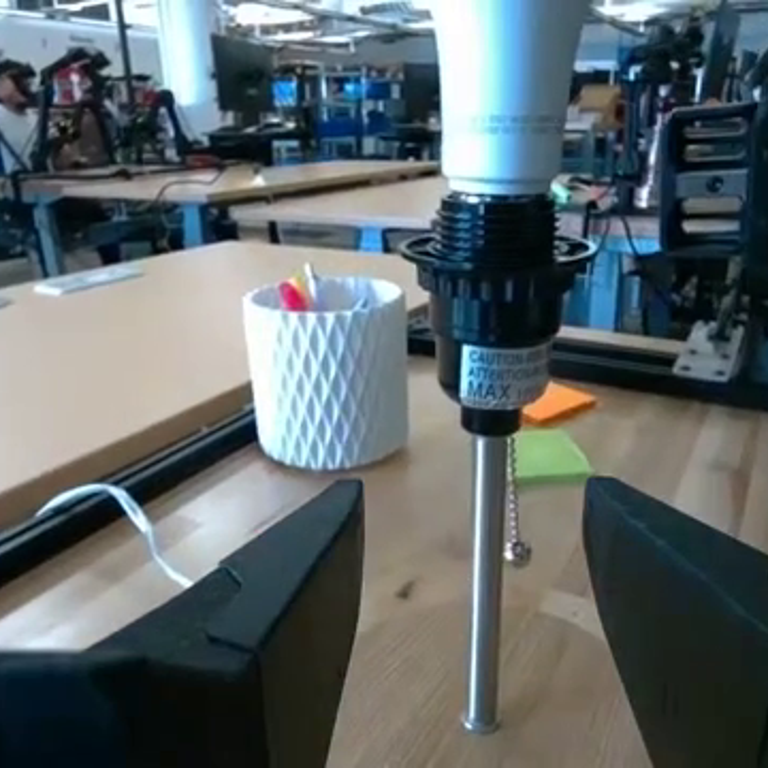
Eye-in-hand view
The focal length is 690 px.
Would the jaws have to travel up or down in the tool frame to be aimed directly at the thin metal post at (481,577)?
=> Move down.
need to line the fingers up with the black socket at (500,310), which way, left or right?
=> That's right.
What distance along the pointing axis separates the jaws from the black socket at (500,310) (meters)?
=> Still 0.085 meters.
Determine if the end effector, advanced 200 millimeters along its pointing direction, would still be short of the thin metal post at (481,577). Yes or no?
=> No
